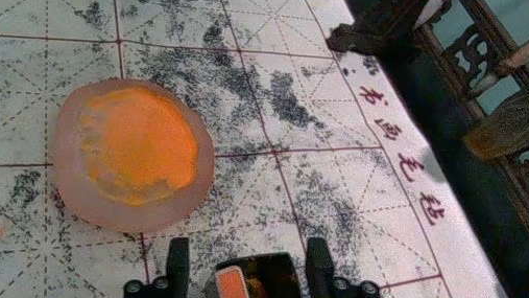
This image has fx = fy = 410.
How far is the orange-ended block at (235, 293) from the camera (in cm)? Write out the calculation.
Physical size: about 1.1 cm
Edge pixels: (220, 297), (248, 290)
Size in the image = sqrt((248 - 220)^2 + (297 - 290)^2) = 29 px
Depth = focal length * physical size / size in the image = 410 * 1.1 / 29 = 15.6 cm
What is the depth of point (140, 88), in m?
0.270
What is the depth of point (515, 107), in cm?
24.4
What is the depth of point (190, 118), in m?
0.269
